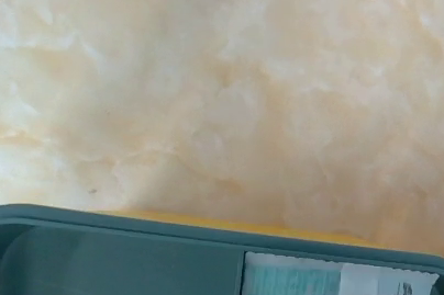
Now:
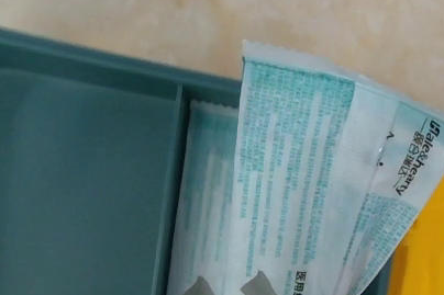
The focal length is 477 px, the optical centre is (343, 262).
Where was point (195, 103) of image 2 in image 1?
[252, 254]
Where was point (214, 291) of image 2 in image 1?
out of view
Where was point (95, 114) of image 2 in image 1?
[146, 263]
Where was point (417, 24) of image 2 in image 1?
out of view
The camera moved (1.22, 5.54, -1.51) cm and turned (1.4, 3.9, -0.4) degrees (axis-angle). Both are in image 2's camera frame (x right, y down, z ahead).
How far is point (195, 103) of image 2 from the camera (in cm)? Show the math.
In image 1: (252, 254)
Lens distortion: small
With the camera's turn undone = (252, 254) rotated by (-1.4, -3.9, 0.4) degrees = (218, 265)
Shift in y = 265 - 103 = 162 px
Pixels from centre = 265 - 262 = 3 px
Depth = (focal length * move down - pixels from centre * move ahead) / shift = (477 * 5.54 - 3 * (-1.51)) / 162 = (2642.58 - (-4.53)) / 162 = 2647.11 / 162 = 16.3 cm
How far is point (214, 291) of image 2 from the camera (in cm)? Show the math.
In image 1: out of view, so can't triangulate
Estimated depth ≈ 17.3 cm
